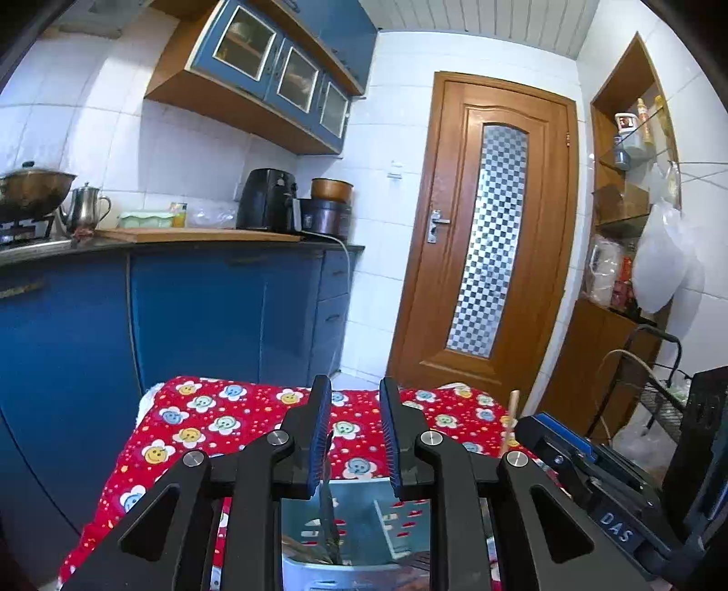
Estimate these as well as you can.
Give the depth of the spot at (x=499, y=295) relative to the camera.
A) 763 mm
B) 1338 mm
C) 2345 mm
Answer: B)
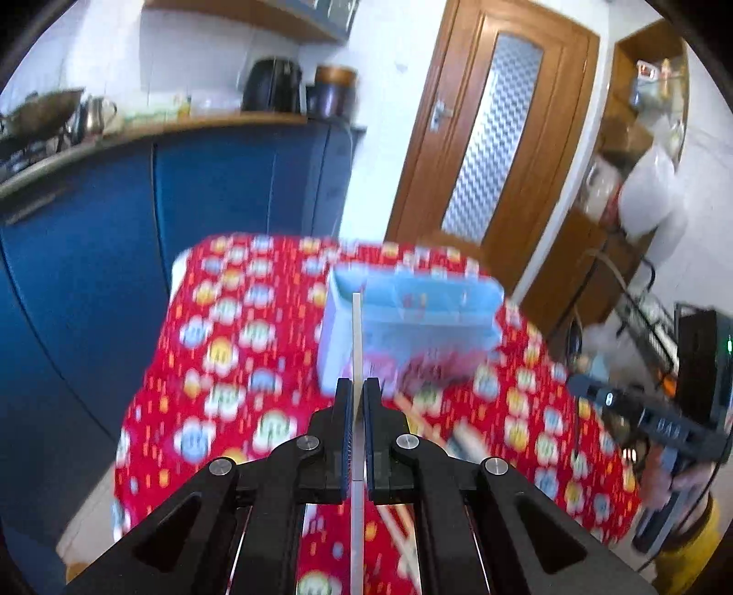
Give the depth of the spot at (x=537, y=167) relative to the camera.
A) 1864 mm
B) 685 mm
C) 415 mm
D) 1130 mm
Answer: D)
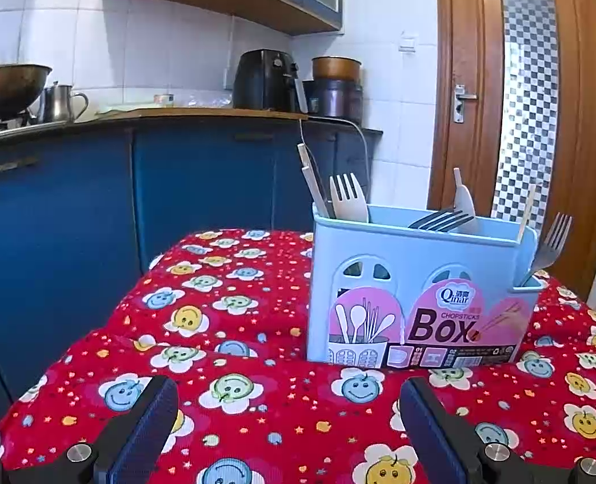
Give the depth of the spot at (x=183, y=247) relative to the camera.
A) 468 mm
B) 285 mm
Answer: A)
